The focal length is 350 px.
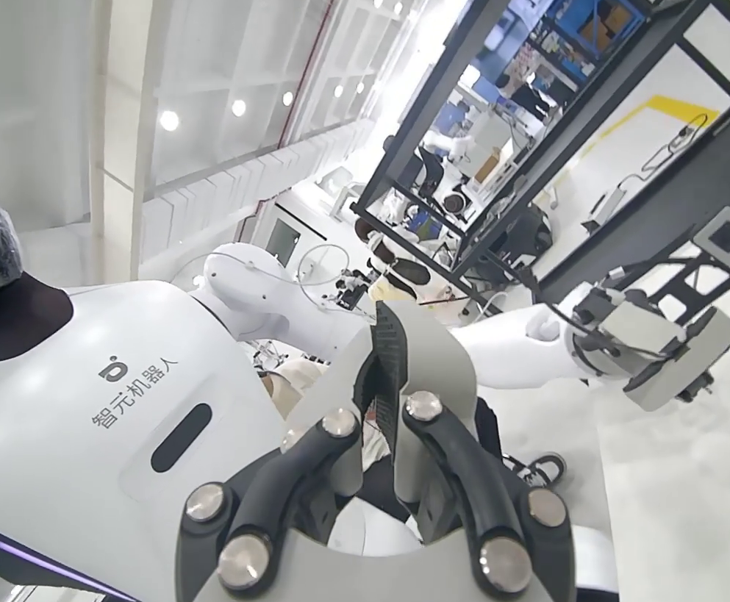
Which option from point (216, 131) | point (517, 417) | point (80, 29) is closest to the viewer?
point (517, 417)

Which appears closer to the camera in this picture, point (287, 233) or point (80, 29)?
point (80, 29)

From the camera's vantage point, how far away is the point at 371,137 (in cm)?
543.5

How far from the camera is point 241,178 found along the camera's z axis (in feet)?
13.833

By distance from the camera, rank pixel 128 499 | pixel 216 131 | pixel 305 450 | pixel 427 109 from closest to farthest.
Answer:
pixel 305 450 < pixel 128 499 < pixel 427 109 < pixel 216 131

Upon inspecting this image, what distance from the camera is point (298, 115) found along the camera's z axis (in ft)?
15.353

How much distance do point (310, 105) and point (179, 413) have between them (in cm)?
517.1

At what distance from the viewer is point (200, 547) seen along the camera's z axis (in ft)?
0.209

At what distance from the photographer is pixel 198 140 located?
3.976m

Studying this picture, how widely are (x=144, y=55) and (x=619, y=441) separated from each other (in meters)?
3.614

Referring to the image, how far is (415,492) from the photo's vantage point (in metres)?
0.086

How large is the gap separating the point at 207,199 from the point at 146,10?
1.852 meters

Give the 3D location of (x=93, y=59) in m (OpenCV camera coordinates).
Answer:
(-2.090, -1.842, 2.630)

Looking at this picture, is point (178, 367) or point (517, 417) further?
point (517, 417)

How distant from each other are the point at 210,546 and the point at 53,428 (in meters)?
0.293

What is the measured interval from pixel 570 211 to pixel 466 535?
2856 millimetres

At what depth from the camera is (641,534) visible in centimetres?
29.5

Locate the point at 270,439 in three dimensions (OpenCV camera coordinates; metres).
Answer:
(-0.110, 0.158, 0.408)

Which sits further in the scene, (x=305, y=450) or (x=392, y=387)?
(x=392, y=387)

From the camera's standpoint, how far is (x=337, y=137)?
5110mm

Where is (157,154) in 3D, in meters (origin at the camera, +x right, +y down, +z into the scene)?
(-2.135, -1.479, 3.633)

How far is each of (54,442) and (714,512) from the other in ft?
1.697

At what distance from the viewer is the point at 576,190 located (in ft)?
8.394
